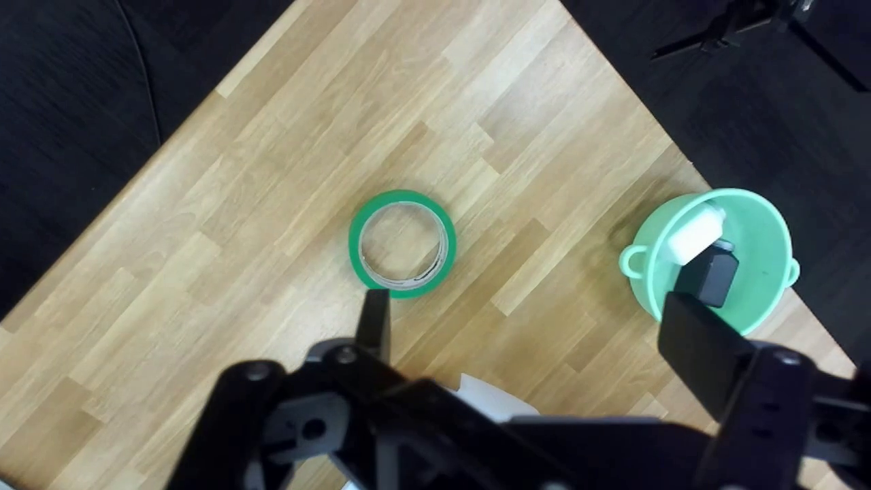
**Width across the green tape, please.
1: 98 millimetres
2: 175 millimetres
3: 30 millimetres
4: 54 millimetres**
1: 98 millimetres

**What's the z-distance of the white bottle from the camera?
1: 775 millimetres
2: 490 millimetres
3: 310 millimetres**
2: 490 millimetres

